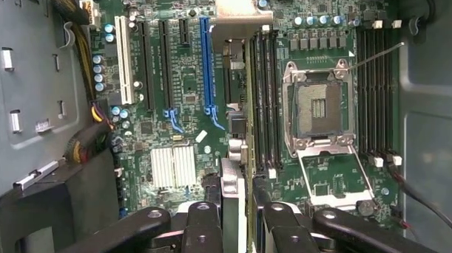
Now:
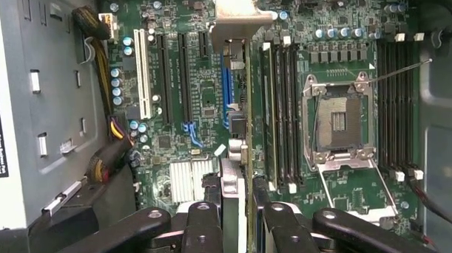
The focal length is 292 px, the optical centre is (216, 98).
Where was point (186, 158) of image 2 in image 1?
[168, 144]
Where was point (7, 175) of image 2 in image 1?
out of view
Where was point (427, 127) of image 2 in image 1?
[406, 113]
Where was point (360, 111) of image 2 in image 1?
[340, 98]
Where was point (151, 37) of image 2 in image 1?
[132, 24]
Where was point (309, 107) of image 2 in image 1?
[289, 94]
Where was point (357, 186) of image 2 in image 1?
[338, 172]
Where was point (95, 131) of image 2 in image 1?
[76, 116]
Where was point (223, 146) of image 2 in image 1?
[204, 132]
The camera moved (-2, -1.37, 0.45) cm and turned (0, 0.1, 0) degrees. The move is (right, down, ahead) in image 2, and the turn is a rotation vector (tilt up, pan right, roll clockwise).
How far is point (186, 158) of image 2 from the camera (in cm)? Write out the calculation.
Match in image 1: (168, 144)
Lens distortion: small
Without the rotation = (168, 144) rotated by (0, -0.1, 0) degrees = (167, 144)
Disparity in x = 167 - 186 = -19 px
Pixels from centre = 167 - 216 = -49 px
Depth = (focal length · move right - pixels from centre · move ahead) / disparity = (292 · (-2) - (-49) · 0.45) / (-19) = (-584 - (-22.05)) / (-19) = -561.95 / (-19) = 29.6 cm
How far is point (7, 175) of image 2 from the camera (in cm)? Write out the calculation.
Match in image 1: out of view, so can't triangulate
Depth by eye ≈ 14.8 cm
